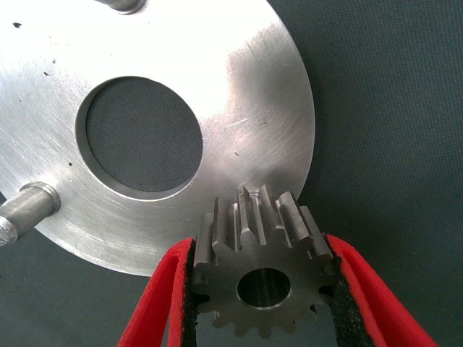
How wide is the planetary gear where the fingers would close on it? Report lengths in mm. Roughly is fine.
39 mm
